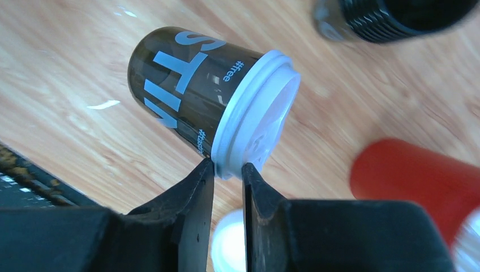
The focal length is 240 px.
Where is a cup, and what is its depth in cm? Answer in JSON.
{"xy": [215, 88], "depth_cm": 12.8}
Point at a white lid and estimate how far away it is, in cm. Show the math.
Position in the image: (251, 126)
Endpoints: (229, 178), (282, 53)
Size in pixels = √((282 - 229)² + (178 - 53)²) = 136 px
Actual size ≈ 7.6 cm
Distance = focal length · actual size / size in pixels = 240 · 7.6 / 136 = 13.4 cm
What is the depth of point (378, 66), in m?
0.30
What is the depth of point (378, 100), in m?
0.32
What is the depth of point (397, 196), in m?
0.26
